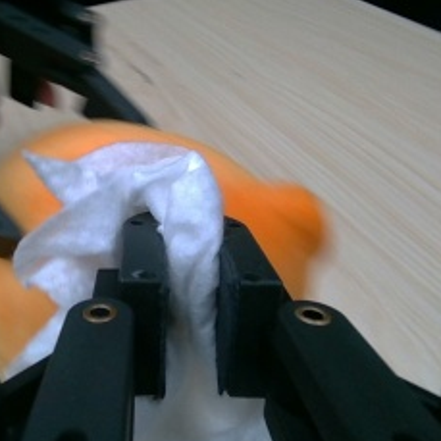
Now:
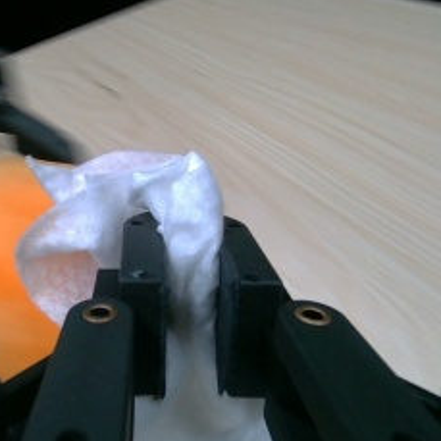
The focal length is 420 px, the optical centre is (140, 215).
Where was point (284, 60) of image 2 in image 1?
[321, 74]
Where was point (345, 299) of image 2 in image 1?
[376, 329]
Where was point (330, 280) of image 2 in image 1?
[361, 308]
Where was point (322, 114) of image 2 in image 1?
[358, 136]
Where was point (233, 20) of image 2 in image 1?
[271, 23]
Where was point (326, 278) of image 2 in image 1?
[358, 305]
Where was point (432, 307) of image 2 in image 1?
out of view
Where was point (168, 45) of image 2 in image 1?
[204, 36]
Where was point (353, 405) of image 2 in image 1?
on the gripper
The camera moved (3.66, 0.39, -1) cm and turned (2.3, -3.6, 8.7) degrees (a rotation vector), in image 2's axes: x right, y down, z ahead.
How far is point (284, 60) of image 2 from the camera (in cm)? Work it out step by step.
Match in image 1: (321, 74)
Lens distortion: small
Without the rotation = (321, 74) rotated by (-2.3, 3.6, -8.7) degrees = (327, 61)
Disparity in x = 327 − 284 = 43 px
Pixels from centre = 327 − 140 = 187 px
Depth = (focal length × move right − pixels from centre × move ahead) / disparity = (420 × 3.66 − 187 × (-1)) / 43 = (1537.2 − (-187)) / 43 = 1724.2 / 43 = 40.1 cm
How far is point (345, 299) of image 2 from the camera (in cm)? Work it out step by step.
Match in image 1: (376, 329)
Lens distortion: small
Without the rotation = (376, 329) rotated by (-2.3, 3.6, -8.7) degrees = (432, 311)
Disparity in x = 432 − 345 = 87 px
Pixels from centre = 432 − 140 = 292 px
Depth = (focal length × move right − pixels from centre × move ahead) / disparity = (420 × 3.66 − 292 × (-1)) / 87 = (1537.2 − (-292)) / 87 = 1829.2 / 87 = 21.0 cm
